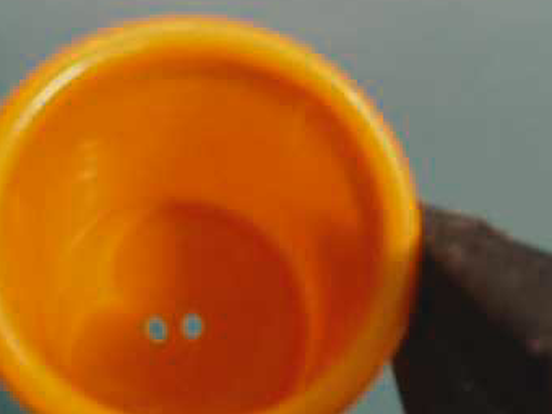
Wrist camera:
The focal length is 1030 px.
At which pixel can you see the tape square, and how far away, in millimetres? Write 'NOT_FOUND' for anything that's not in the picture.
NOT_FOUND
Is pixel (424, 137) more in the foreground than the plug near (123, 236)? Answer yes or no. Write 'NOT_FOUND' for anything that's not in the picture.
NOT_FOUND
